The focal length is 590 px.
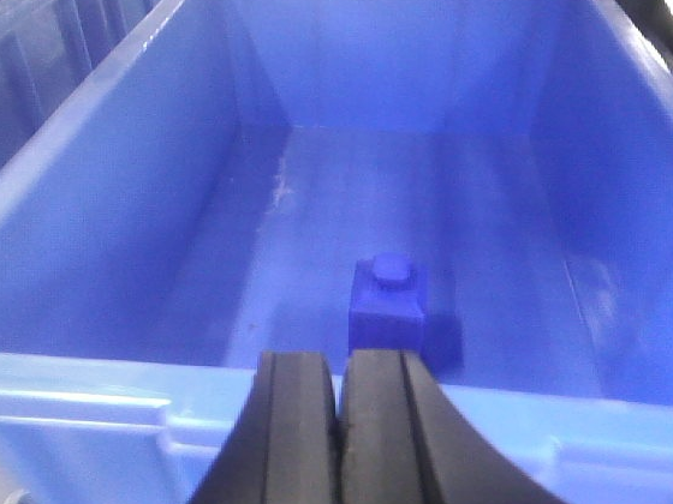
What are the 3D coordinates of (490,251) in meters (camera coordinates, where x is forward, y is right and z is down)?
(0.489, 0.127, -0.001)

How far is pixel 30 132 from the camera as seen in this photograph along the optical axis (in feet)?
1.660

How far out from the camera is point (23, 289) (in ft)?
0.933

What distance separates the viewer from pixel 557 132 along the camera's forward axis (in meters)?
0.524

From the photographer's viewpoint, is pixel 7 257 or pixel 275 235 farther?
pixel 275 235

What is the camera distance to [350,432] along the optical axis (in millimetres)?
88

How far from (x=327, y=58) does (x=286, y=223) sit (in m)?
0.183

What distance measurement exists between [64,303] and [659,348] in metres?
0.320

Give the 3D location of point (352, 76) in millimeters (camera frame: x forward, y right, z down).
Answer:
(591, 16, -177)

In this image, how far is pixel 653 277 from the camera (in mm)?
337

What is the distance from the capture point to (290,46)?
0.577 metres

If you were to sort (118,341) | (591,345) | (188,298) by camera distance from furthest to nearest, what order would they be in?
1. (188,298)
2. (591,345)
3. (118,341)

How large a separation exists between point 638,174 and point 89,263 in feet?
1.077

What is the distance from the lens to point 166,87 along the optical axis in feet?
1.421

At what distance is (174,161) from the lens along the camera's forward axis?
0.455m

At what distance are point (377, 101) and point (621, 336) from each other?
0.339 m

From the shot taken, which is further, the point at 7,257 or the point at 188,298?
the point at 188,298

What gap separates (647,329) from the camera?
0.341m

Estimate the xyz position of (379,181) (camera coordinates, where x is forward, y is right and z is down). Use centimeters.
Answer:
(56.2, 4.1, -6.7)

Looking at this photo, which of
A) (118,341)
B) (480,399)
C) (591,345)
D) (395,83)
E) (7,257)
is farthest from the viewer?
(395,83)

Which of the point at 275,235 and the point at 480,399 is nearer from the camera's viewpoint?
the point at 480,399

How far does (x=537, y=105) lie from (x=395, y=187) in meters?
0.169

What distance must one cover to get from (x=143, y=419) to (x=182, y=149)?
0.311m
